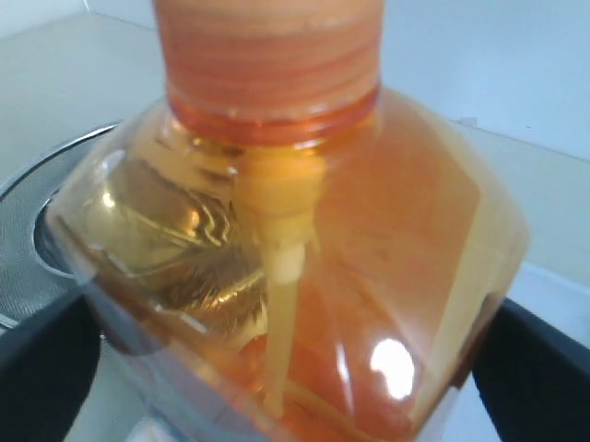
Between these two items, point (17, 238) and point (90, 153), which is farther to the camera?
point (90, 153)

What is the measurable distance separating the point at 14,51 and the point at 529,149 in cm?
82.6

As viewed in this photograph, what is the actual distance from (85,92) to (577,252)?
0.59m

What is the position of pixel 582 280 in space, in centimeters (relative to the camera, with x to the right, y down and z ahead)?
(18.4, 5.1, 29.2)

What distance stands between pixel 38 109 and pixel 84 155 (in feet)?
0.94

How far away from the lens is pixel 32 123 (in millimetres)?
562

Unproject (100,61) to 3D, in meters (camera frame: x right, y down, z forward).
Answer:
(-0.299, -0.217, 0.710)

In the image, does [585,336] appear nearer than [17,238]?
Yes

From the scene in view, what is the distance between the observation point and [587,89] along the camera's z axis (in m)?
0.37

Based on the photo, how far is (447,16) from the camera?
1.386 feet

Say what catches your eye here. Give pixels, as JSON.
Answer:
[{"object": "bottle", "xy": [303, 239]}]

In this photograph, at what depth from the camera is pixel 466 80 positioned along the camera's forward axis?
1.450 feet

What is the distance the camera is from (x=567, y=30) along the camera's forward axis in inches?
14.14

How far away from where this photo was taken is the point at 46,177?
0.35m

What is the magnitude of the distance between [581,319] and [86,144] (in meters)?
0.38

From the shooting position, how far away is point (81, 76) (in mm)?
667

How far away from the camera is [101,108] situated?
1.895 ft

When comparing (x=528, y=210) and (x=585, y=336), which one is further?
(x=528, y=210)
